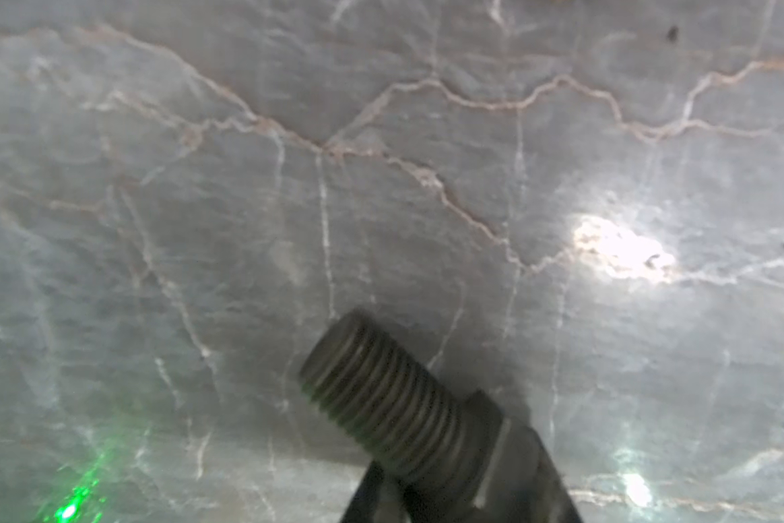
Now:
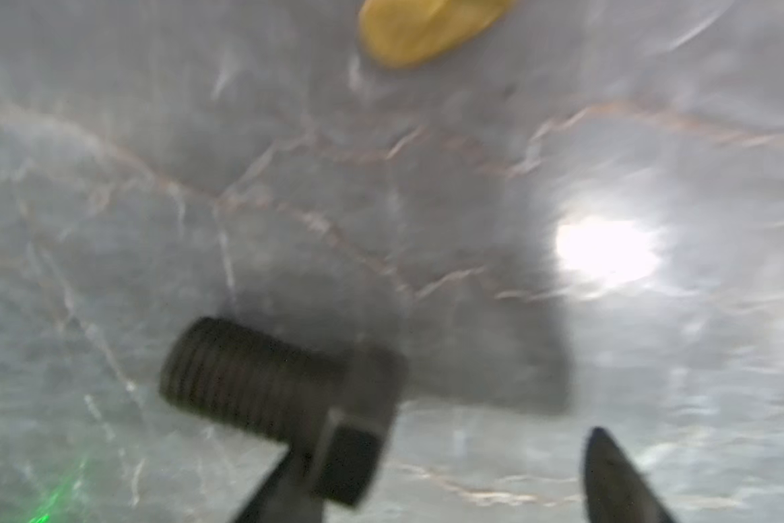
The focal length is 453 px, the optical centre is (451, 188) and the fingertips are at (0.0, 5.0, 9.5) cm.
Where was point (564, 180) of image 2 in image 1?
[717, 146]
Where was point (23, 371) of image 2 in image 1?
[92, 328]
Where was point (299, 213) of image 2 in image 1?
[411, 167]
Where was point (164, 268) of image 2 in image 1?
[255, 222]
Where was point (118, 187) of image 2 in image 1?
[213, 126]
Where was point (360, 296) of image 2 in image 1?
[466, 266]
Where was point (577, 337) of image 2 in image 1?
[699, 328]
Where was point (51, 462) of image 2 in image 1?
[114, 426]
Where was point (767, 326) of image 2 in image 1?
out of view
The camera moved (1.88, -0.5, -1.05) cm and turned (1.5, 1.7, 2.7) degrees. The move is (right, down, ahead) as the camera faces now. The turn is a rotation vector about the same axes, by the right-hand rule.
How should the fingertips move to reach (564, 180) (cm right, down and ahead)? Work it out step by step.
In image 1: (717, 146)
Lens distortion: small
With the camera's turn undone = (717, 146) rotated by (-1.5, -1.7, -2.7) degrees = (697, 147)
Parallax in x = 697 - 564 = 133 px
Pixels from centre = 697 - 451 = 246 px
Depth = (focal length · move right - pixels from centre · move ahead) / parallax = (453 · 1.88 - 246 · (-1.05)) / 133 = (851.64 - (-258.3)) / 133 = 1109.94 / 133 = 8.3 cm
Right of the camera = (x - centre x) · depth / focal length = (564 - 451) · 8.3 / 453 = 2.1 cm
Down from the camera = (y - centre y) · depth / focal length = (180 - 188) · 8.3 / 453 = -0.1 cm
From the fingertips = (right, down, depth) - fingertips = (2.1, -0.1, 8.3) - (0.0, 5.0, 9.5) = (2.1, -5.1, -1.2) cm
Would closing now pinch that exact spot? no
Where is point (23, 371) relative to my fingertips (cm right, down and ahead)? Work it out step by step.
In image 1: (92, 328)
Lens distortion: small
With the camera's turn undone = (92, 328) rotated by (-1.5, -1.7, -2.7) degrees = (74, 362)
Parallax in x = 74 - 23 = 51 px
Pixels from centre = 74 - 451 = -377 px
Depth = (focal length · move right - pixels from centre · move ahead) / parallax = (453 · 1.88 - (-377) · (-1.05)) / 51 = (851.64 - 395.85) / 51 = 455.79 / 51 = 8.9 cm
Right of the camera ≈ -8.5 cm
Down from the camera ≈ 3.4 cm
From the fingertips = (right, down, depth) - fingertips = (-8.5, 3.4, 8.9) - (0.0, 5.0, 9.5) = (-8.5, -1.6, -0.6) cm
Would closing now pinch that exact spot? no
